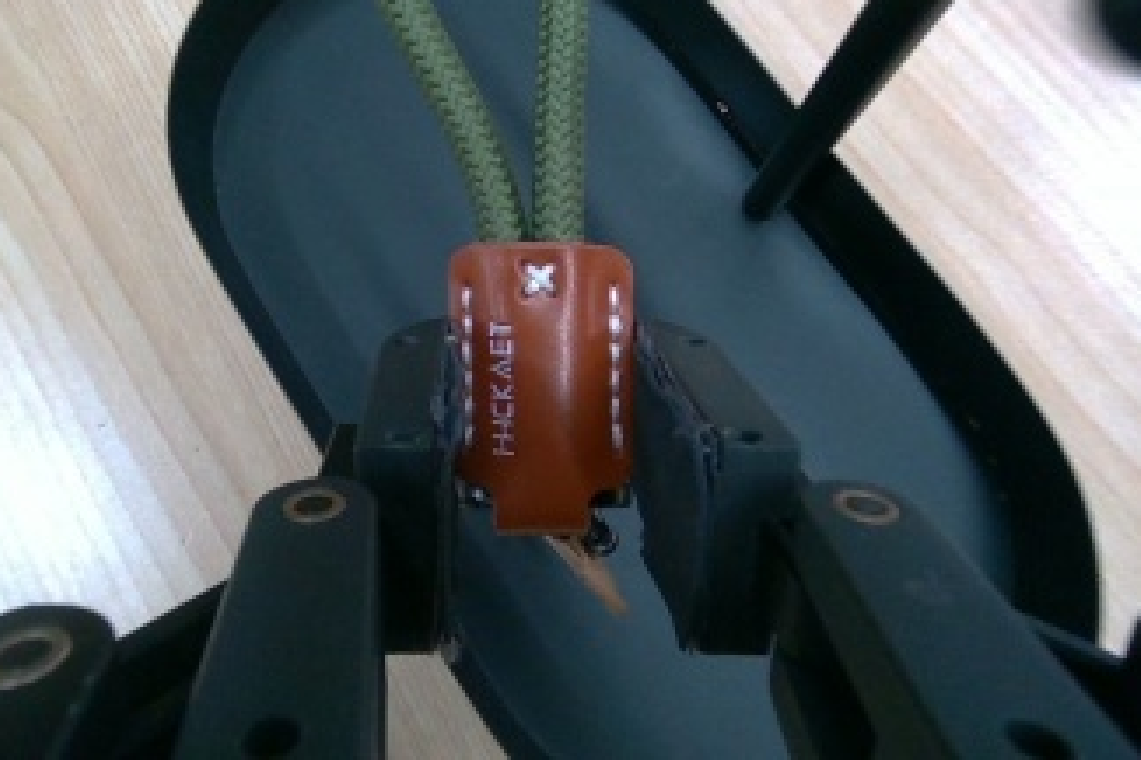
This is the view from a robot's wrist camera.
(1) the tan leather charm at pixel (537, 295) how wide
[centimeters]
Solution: 1.9
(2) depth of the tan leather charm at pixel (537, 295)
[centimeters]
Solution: 8.4
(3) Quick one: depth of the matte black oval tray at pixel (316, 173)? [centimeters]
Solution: 24.0
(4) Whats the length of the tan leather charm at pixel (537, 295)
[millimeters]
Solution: 33
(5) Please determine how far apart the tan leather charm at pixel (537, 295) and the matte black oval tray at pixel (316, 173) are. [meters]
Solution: 0.173
